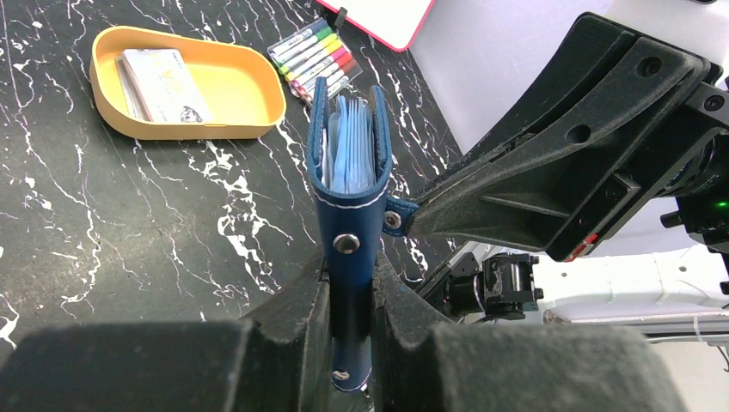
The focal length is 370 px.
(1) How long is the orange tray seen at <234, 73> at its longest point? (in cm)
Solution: Approximately 19.0 centimeters.
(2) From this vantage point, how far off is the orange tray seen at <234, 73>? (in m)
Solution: Somewhere near 0.450 meters.
